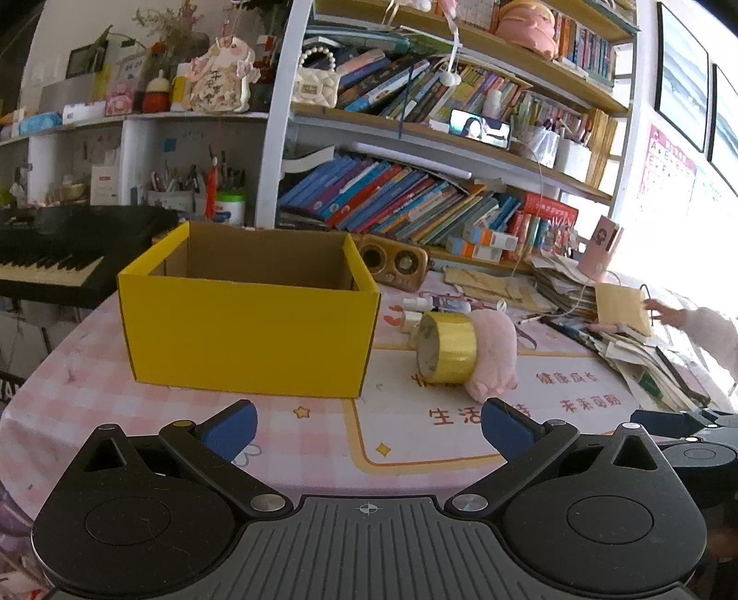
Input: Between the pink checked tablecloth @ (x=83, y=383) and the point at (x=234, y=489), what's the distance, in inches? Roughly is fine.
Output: about 13 in
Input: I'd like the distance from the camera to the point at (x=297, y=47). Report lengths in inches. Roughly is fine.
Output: about 21 in
